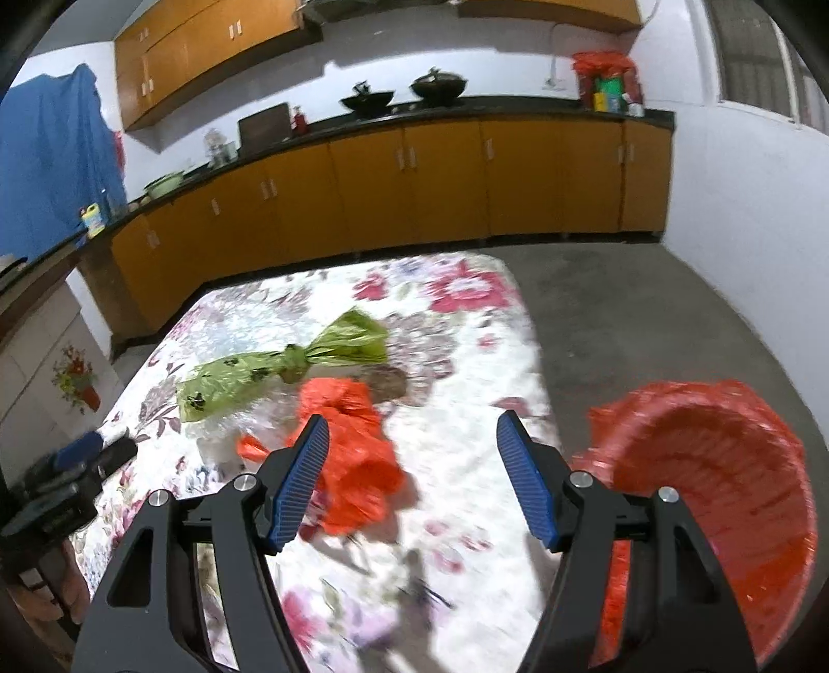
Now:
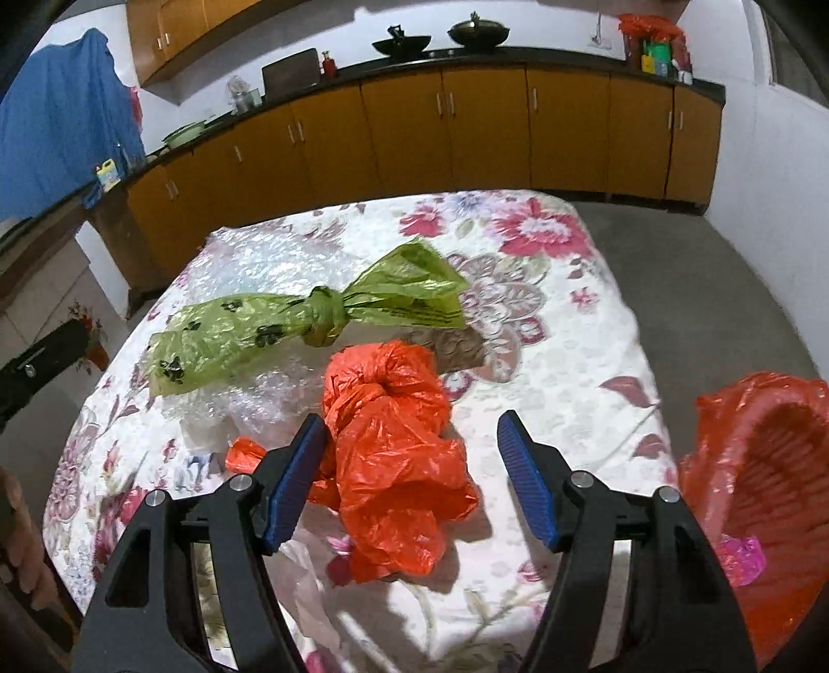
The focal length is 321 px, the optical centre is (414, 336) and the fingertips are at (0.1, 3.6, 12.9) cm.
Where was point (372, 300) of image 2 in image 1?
[326, 351]
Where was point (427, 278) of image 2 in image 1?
[364, 334]
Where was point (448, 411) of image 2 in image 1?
[381, 426]
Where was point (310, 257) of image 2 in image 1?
[283, 322]
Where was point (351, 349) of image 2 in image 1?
[315, 380]
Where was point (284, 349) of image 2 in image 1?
[269, 383]
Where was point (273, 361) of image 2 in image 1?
[263, 391]
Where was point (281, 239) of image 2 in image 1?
[260, 308]
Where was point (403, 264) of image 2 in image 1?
[347, 326]
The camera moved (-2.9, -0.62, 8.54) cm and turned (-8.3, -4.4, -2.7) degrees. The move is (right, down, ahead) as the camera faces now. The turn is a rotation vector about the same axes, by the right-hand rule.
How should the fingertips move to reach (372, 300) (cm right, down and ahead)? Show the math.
Same point in image 1: (326, 351)
Lens distortion: too large to triangulate
Estimated depth ≈ 16.6 cm
Right of the camera = (x - centre x) · depth / focal length = (372 - 414) · 16.6 / 321 = -2.2 cm
Down from the camera = (y - centre y) · depth / focal length = (300 - 336) · 16.6 / 321 = -1.9 cm
From the fingertips = (right, down, depth) - fingertips = (-2.2, -1.9, 16.6) - (0.1, 3.6, 12.9) = (-2.3, -5.5, 3.7) cm
Is that point where the fingertips would close? no
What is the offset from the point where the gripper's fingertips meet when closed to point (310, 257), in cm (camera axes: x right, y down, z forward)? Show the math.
Same point in image 1: (283, 322)
Lens distortion: too large to triangulate
Estimated depth ≈ 21.0 cm
Right of the camera ≈ -7.2 cm
Down from the camera ≈ -5.5 cm
From the fingertips = (right, down, depth) - fingertips = (-7.2, -5.5, 21.0) - (0.1, 3.6, 12.9) = (-7.3, -9.1, 8.1) cm
Is that point where the fingertips would close? no
